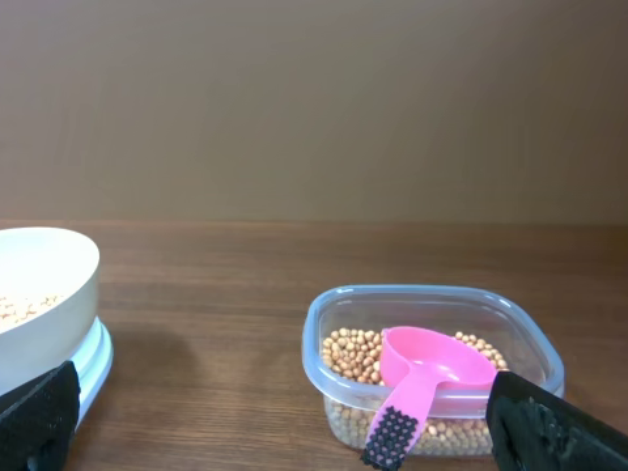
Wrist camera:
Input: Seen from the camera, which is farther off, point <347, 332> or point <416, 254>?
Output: point <416, 254>
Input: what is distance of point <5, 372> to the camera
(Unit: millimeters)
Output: 251
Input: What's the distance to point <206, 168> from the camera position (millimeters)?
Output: 602
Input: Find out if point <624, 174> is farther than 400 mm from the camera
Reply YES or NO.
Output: YES
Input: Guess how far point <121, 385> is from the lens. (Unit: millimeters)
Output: 337
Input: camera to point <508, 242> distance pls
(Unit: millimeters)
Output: 588
